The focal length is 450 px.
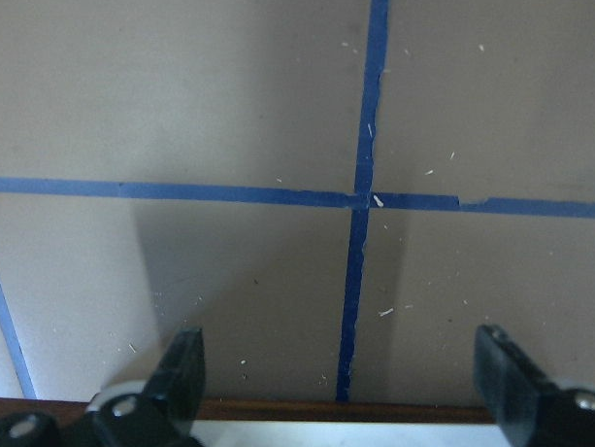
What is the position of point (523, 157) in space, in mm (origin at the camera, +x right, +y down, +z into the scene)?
(121, -35, 239)

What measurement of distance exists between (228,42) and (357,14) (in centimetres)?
6.5

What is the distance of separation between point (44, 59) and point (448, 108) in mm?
213

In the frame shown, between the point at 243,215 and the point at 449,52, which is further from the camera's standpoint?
the point at 243,215

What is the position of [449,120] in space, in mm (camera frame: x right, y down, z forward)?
(79, -54, 234)

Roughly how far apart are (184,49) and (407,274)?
0.178m

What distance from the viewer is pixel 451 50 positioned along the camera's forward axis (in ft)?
0.721

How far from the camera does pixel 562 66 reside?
21.9 centimetres

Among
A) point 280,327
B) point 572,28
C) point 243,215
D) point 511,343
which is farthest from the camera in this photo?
point 280,327

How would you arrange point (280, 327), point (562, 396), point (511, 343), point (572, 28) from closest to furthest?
point (562, 396), point (511, 343), point (572, 28), point (280, 327)

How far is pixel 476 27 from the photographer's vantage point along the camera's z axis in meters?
0.215

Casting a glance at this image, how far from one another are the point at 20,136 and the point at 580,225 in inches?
12.61

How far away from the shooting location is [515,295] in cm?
27.4

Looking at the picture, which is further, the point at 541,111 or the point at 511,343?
the point at 541,111

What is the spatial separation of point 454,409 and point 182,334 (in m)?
0.248

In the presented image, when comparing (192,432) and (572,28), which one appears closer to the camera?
(572,28)

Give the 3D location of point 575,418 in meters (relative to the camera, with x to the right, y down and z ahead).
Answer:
(0.057, 0.040, 0.091)

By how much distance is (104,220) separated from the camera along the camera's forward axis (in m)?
0.273

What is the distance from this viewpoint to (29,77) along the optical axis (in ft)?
0.790

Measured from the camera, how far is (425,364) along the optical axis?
11.85 inches

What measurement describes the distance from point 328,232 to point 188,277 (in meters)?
0.094

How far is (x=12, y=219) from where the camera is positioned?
0.278 meters

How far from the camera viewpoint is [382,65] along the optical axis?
0.225m
